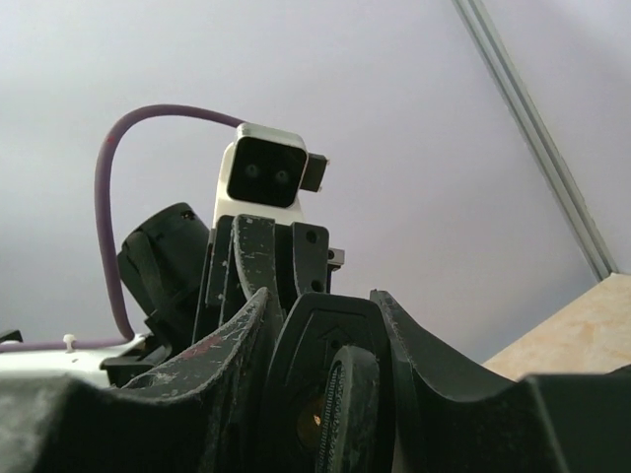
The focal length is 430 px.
Need the closer of the spot at 475,77 and the spot at 133,344 to the camera. Answer in a sentence.
Comparing the spot at 475,77 and the spot at 133,344, the smaller distance from the camera belongs to the spot at 133,344.

Which is the more faraway one, the spot at 540,242 or the spot at 235,288? Answer in a sentence.
Between the spot at 540,242 and the spot at 235,288, the greater distance from the camera belongs to the spot at 540,242.

Depth estimate for the spot at 442,200, please. I need it in meters. A rough figure will do. Answer in a sentence.
From the viewpoint of this photo, the spot at 442,200 is 0.77 m away.

Tell me if the spot at 450,151 is nearer to the camera than 0.3 m.
No.

